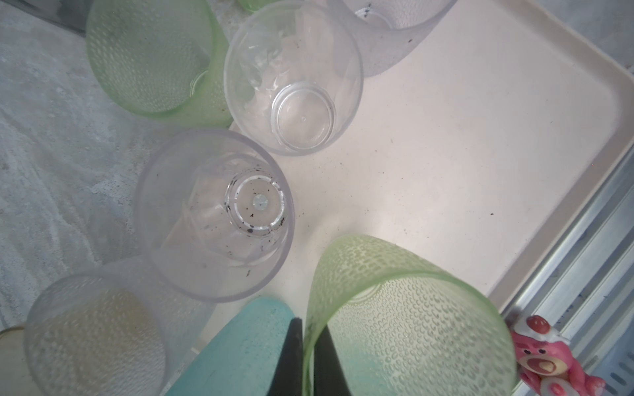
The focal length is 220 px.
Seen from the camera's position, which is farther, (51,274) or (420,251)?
(51,274)

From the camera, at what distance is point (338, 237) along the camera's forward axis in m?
0.20

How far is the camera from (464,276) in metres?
0.20

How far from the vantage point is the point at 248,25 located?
114 millimetres

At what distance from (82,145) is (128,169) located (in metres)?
0.05

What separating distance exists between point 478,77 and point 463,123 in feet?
0.12

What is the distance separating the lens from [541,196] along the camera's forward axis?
0.618 ft

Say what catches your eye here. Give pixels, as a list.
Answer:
- dimpled pale green glass (412, 325)

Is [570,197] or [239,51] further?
[570,197]

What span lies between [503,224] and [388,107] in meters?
0.14

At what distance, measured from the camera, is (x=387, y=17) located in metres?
0.18

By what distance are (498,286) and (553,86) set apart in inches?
6.35

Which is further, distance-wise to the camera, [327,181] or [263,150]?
[327,181]

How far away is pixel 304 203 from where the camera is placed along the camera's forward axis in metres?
0.20

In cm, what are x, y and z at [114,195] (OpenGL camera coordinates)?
(-19.0, 0.6, -21.3)

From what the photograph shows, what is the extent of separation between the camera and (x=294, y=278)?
206 mm

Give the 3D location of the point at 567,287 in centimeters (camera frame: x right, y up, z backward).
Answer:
(22.8, -7.0, -19.8)

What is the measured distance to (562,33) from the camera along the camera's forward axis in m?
0.17
